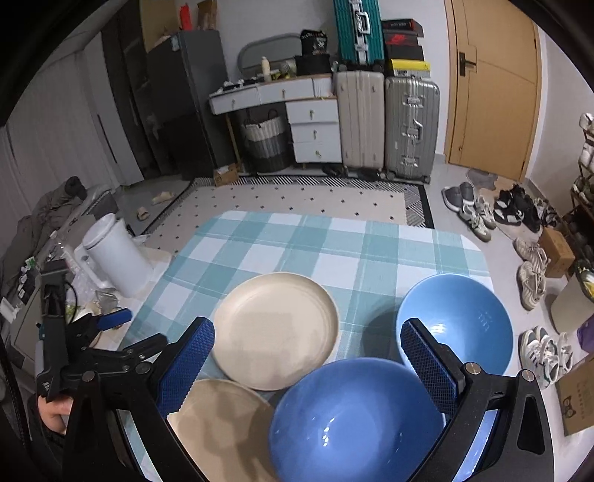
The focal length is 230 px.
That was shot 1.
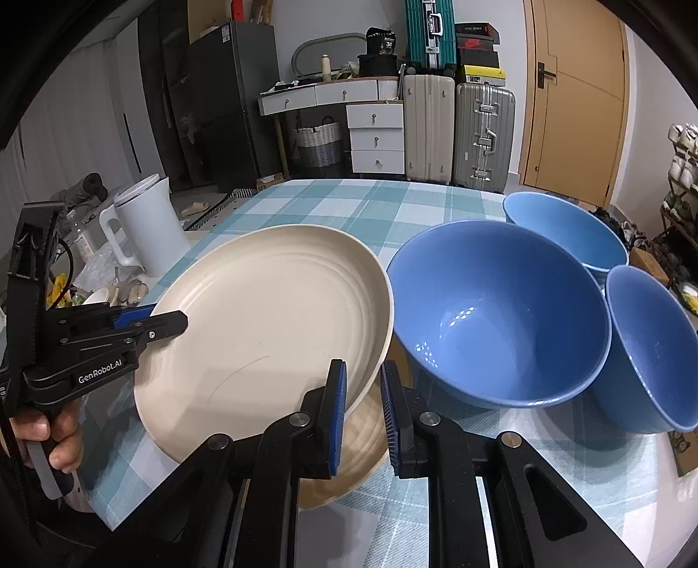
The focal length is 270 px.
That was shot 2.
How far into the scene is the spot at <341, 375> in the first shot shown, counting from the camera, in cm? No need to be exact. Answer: About 23 centimetres
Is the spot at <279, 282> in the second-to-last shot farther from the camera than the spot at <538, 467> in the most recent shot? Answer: Yes
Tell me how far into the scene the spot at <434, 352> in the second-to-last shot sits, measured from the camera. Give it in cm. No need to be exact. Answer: About 8 centimetres
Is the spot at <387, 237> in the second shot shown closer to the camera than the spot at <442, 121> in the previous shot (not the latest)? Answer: Yes
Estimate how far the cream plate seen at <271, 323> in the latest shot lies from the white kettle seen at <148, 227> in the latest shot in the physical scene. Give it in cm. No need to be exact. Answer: About 52 centimetres
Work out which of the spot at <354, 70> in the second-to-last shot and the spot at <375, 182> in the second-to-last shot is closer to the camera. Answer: The spot at <354, 70> in the second-to-last shot
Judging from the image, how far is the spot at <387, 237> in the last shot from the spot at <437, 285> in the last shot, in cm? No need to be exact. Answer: About 18 centimetres
